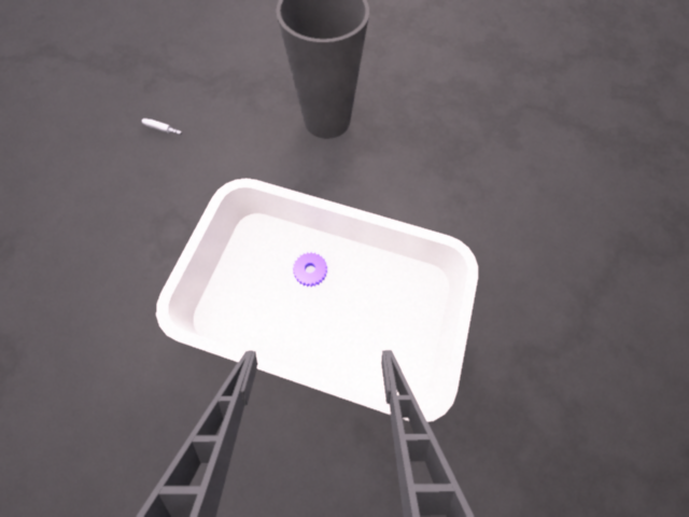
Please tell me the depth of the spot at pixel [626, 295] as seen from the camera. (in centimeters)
about 29.8 centimeters
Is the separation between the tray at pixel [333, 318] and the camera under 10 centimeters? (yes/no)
no
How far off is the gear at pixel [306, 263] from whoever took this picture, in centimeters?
about 28.9 centimeters
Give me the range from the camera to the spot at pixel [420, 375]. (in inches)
about 10.5 inches
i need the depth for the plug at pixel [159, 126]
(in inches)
about 13.6 inches
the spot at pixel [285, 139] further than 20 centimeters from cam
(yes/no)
yes
